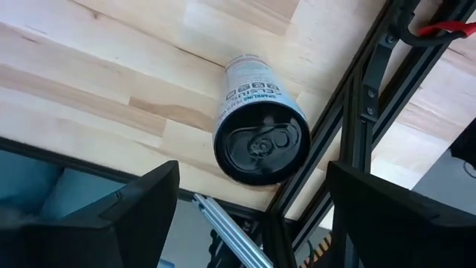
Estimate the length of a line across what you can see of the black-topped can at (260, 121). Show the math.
Real size ~ 5.1 cm
Edges: (219, 114), (309, 130)
Apparent size = sqrt((309 - 219)**2 + (130 - 114)**2) = 91 px
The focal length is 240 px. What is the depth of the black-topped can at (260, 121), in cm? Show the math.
Distance from the camera = focal length * real size / apparent size = 240 * 5.1 / 91 = 13.5 cm
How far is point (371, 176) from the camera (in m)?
0.087
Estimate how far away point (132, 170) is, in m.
0.328
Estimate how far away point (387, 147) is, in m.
0.318
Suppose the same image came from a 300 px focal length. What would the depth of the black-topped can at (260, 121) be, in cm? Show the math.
Distance from the camera = focal length * real size / apparent size = 300 * 5.1 / 91 = 16.8 cm
